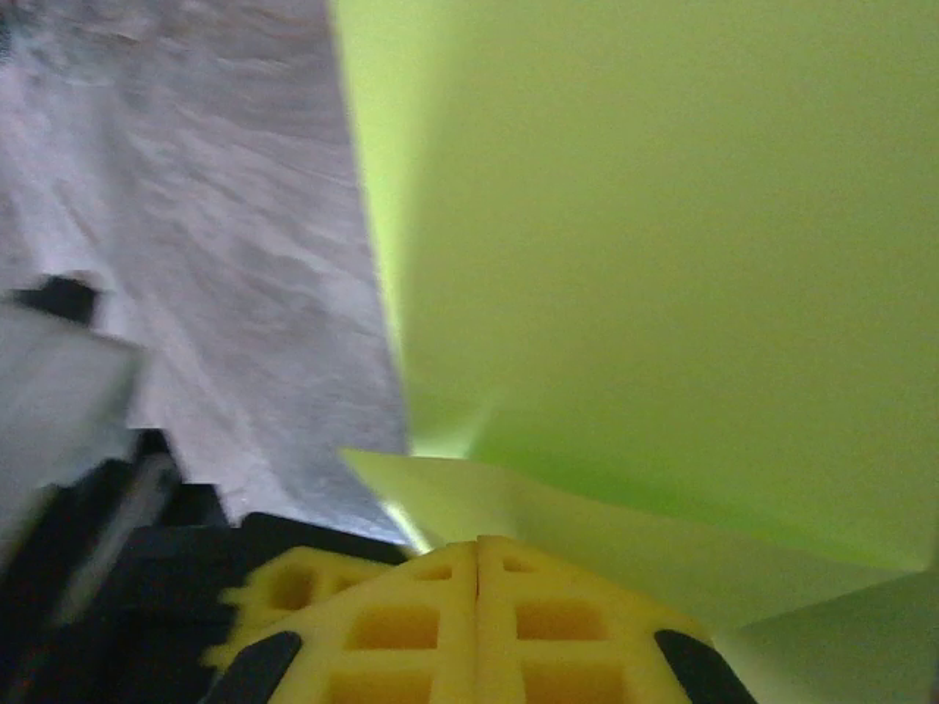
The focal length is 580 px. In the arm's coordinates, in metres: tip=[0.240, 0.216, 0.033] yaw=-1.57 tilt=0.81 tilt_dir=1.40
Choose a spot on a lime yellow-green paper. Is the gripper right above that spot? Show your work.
Lime yellow-green paper: pixel (653, 213)
Where the gripper would land: (522, 539)
Offset right in the picture ≈ 0.016 m
Offset up in the picture ≈ 0.056 m
Picture right, in the arm's axes = (cos(yaw), sin(yaw)) = (cos(-1.57), sin(-1.57)) = (0.001, -1.000)
Picture up, in the arm's axes = (-sin(yaw), cos(yaw)) = (1.000, 0.001)
Move = offset right × picture right + offset up × picture up = 0.016 × (0.001, -1.000) + 0.056 × (1.000, 0.001) = (0.056, -0.016) m
New position = tip + move = (0.240, 0.216) + (0.056, -0.016) = (0.296, 0.200) m
Distance to move = √(0.056² + (-0.016)²) = 0.058 m
Lined up (within 0.02 m)? 0.058 ≥ 0.02, so no
